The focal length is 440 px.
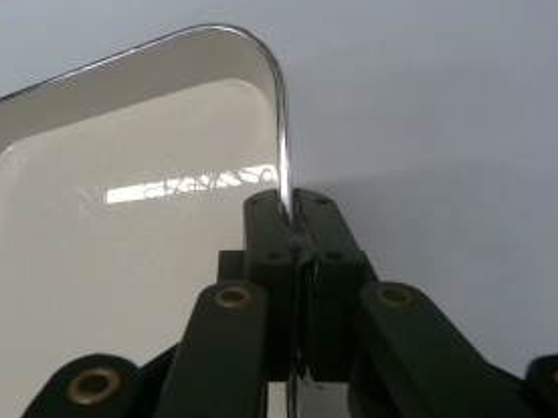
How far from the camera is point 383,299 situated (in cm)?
7.1

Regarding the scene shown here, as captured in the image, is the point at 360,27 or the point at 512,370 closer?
the point at 512,370

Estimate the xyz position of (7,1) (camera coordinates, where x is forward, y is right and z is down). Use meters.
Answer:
(0.396, -0.259, -0.199)

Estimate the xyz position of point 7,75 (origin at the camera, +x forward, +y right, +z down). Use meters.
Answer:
(0.336, -0.219, -0.108)

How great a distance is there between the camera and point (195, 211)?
0.569 feet

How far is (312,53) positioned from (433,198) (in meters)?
0.092

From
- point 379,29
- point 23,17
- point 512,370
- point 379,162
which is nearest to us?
point 512,370

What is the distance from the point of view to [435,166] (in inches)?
6.30

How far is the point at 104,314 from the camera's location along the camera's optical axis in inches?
6.88

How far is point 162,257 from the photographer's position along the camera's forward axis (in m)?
0.172

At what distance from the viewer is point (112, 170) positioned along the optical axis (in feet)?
0.646

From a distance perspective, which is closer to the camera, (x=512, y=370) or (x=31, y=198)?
(x=512, y=370)

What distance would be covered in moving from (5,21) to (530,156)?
43.6 cm

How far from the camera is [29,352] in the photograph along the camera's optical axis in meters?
0.182

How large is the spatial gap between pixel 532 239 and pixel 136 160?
154mm

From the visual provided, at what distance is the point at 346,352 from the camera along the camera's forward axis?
0.079 m

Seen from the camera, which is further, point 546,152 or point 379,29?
point 379,29

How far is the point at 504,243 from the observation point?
14.3cm

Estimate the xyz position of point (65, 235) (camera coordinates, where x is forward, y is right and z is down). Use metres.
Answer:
(0.194, -0.098, 0.012)

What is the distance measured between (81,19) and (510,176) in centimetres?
30.7

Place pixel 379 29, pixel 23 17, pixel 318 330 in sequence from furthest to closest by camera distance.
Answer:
1. pixel 23 17
2. pixel 379 29
3. pixel 318 330

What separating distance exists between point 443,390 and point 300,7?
0.206 meters

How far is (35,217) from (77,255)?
1.48 inches
